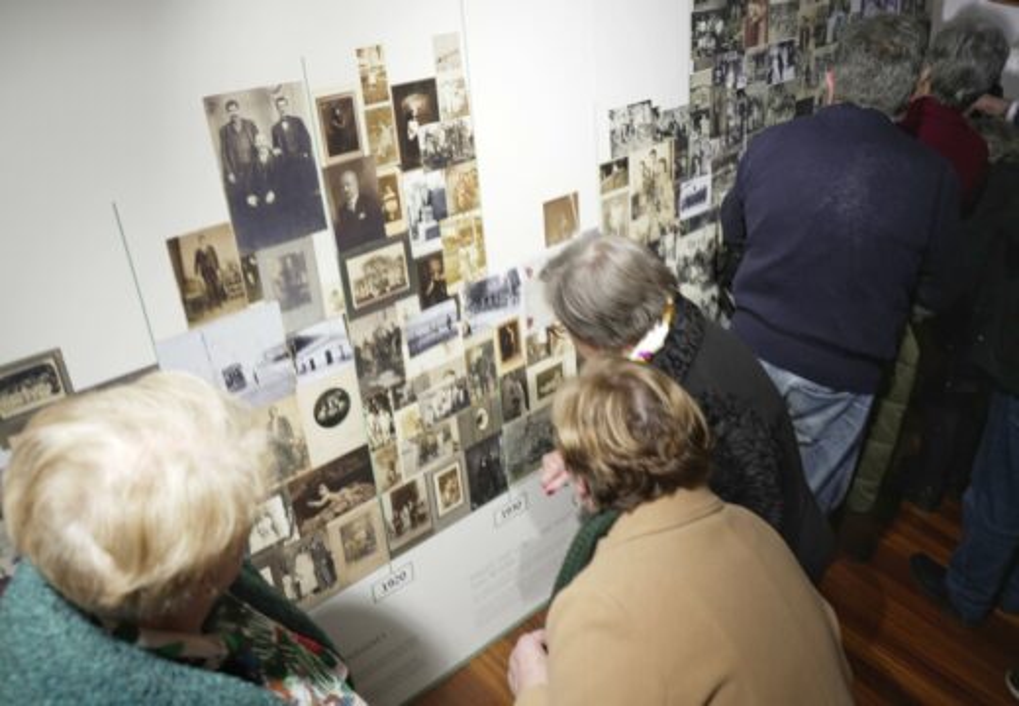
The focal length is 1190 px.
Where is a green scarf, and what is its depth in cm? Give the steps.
Location: (584, 546)
Opposite edges: (553, 599), (610, 508)
Apparent size = √((610 − 553)² + (599 − 508)²) = 107 px
True size ≈ 18.3 cm
Depth = focal length × true size ÷ apparent size = 1190 × 18.3 ÷ 107 = 203.5 cm
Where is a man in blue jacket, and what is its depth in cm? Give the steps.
Location: (839, 244)
Opposite edges: (824, 510), (878, 16)
Apparent size = √((878 − 824)² + (510 − 16)²) = 497 px
True size ≈ 104.3 cm
Depth = focal length × true size ÷ apparent size = 1190 × 104.3 ÷ 497 = 249.7 cm
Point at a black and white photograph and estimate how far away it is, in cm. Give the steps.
Location: (267, 163)
Opposite edges: (253, 89), (281, 242)
Apparent size = √((281 − 253)² + (242 − 89)²) = 156 px
True size ≈ 26.4 cm
Depth = focal length × true size ÷ apparent size = 1190 × 26.4 ÷ 156 = 201.4 cm
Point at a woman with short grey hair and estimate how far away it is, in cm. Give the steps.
Location: (702, 365)
Opposite edges: (573, 244), (831, 546)
Apparent size = √((831 − 573)² + (546 − 244)²) = 397 px
True size ≈ 71.1 cm
Depth = focal length × true size ÷ apparent size = 1190 × 71.1 ÷ 397 = 213.1 cm
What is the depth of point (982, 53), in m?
2.846
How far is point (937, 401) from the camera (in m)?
3.246
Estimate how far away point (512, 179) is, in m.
2.414
